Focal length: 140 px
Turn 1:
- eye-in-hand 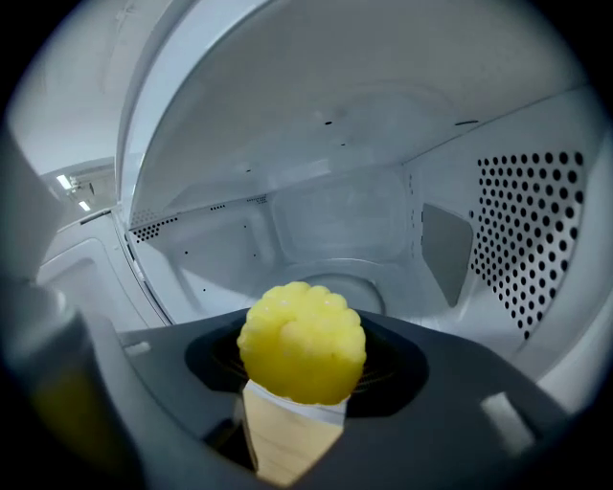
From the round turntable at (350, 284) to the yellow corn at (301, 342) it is 186 mm.
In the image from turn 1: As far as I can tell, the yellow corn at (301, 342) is 61 mm from the camera.
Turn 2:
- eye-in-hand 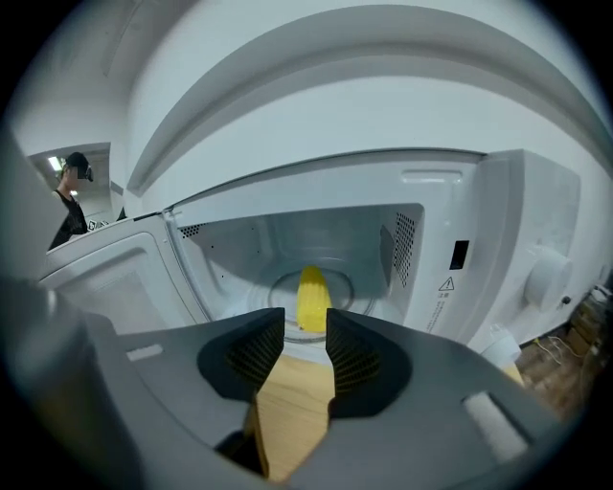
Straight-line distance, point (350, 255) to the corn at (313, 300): 205 mm.
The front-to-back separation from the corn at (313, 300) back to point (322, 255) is 202 mm.
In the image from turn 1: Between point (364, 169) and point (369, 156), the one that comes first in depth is point (369, 156).
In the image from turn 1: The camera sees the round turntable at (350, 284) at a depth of 230 mm.
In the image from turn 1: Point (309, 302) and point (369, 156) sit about 191 mm from each other.
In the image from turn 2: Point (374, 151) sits 73 mm from the camera.
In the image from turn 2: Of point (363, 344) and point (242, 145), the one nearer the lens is point (363, 344).
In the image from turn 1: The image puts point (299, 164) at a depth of 175 mm.
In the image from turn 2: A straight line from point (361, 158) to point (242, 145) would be 618 mm long.
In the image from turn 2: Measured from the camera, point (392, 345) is 51 mm away.
